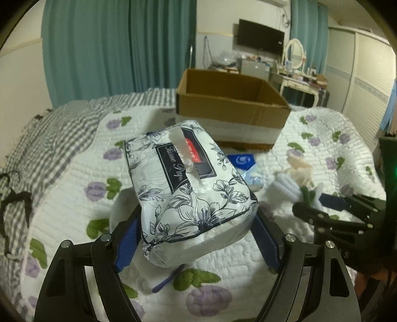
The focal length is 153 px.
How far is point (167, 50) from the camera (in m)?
1.571
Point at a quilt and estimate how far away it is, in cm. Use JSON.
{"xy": [75, 198], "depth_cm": 18.5}
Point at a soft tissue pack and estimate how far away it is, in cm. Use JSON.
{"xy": [189, 193], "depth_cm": 9.1}
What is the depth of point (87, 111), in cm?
37.6
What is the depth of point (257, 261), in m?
0.144
